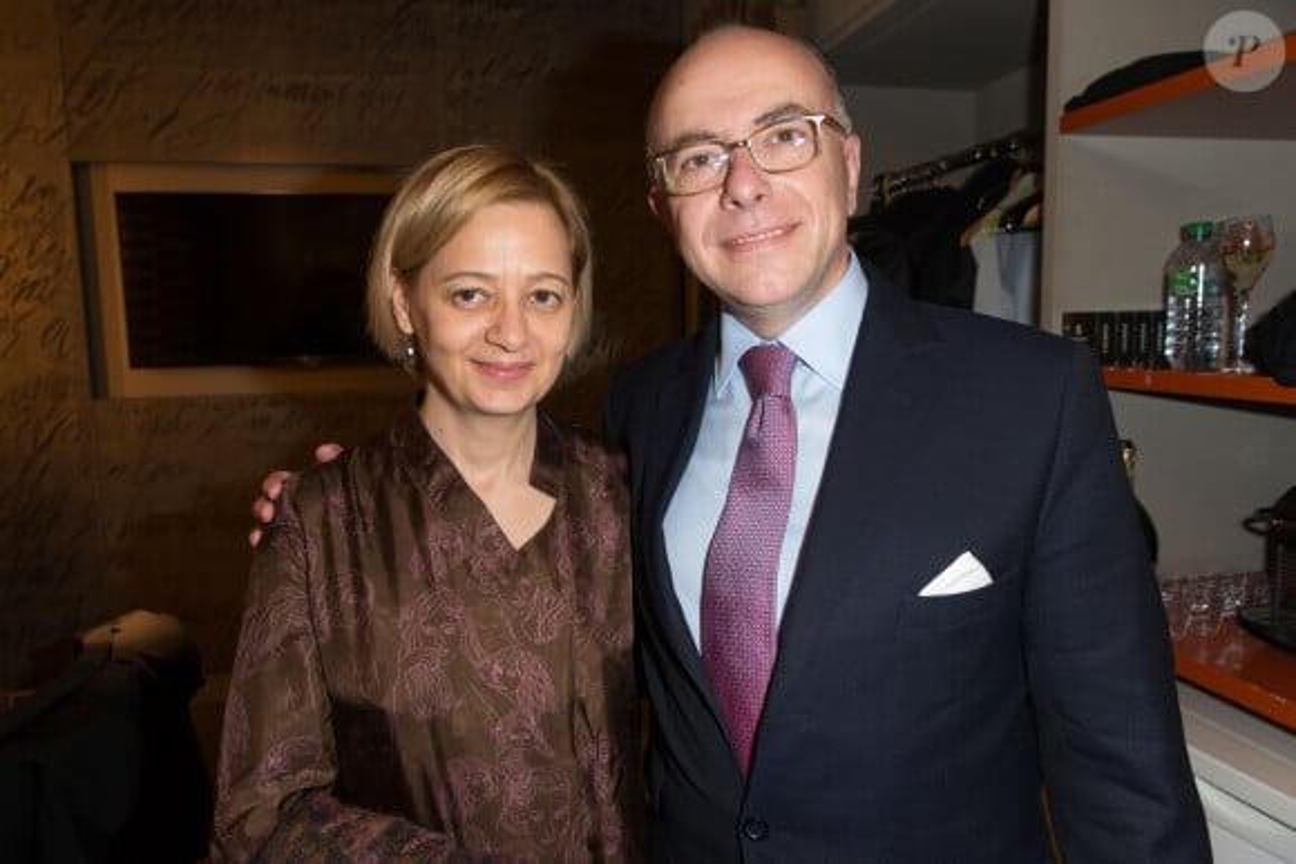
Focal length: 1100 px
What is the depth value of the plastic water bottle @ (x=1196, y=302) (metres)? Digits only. 1.312
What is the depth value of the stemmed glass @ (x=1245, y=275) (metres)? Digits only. 1.279
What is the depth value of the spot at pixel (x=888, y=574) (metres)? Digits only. 0.953
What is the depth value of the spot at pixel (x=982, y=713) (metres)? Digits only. 0.985
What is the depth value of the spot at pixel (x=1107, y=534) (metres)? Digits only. 0.953
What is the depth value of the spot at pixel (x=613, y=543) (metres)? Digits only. 1.127
